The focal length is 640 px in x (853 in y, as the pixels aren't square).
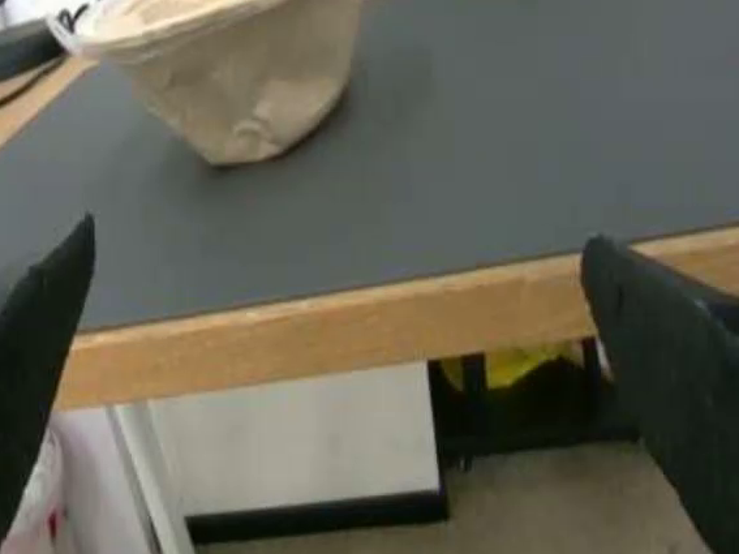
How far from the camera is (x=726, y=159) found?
251mm

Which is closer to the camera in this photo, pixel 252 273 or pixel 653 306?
pixel 653 306

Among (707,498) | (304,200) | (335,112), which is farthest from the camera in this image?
(335,112)

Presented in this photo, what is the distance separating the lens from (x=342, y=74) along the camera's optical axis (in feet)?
1.13

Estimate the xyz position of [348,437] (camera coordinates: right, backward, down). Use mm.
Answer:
(-41, -1139, 213)

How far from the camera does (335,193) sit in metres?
0.29

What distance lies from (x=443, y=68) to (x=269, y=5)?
0.491ft

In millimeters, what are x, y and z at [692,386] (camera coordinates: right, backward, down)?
(47, -101, 12)

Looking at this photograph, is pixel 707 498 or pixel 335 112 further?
pixel 335 112

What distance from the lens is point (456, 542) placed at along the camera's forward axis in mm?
1153

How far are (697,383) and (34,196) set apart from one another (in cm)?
35.0

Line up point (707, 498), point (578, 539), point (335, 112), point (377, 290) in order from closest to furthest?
point (707, 498) → point (377, 290) → point (335, 112) → point (578, 539)

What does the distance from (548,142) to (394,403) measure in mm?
853

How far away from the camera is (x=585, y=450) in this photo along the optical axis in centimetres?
126.8

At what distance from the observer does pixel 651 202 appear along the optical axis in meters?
0.24

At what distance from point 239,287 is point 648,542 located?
1051 mm

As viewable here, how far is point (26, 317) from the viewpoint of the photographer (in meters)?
0.09

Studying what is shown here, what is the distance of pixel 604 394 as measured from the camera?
127.5cm

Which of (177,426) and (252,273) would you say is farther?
(177,426)

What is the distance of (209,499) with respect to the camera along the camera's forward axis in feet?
3.93

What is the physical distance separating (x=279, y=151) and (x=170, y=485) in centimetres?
94.7

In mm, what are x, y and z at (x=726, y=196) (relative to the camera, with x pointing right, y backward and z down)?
(120, -233, -21)

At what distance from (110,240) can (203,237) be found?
0.05 metres
